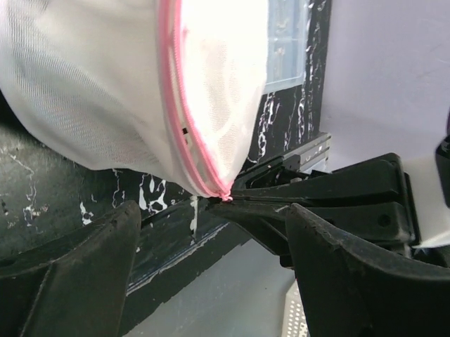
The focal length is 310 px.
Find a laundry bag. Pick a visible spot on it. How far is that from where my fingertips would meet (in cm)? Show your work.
Where the fingertips would meet: pixel (211, 207), depth ≈ 14.9 cm
Laundry bag: pixel (129, 76), depth ≈ 15.6 cm
Forward = object depth - fingertip depth = 15.6 - 14.9 = 0.7 cm
Right of the fingertips ≈ -4.2 cm
Down from the fingertips ≈ -6.6 cm
Straight-line distance = √(forward² + right² + down²) = √(0.7² + (-4.2)² + (-6.6)²) = 7.9 cm
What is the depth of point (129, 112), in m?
0.17
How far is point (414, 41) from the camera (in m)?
0.60
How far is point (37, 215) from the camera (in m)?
0.24
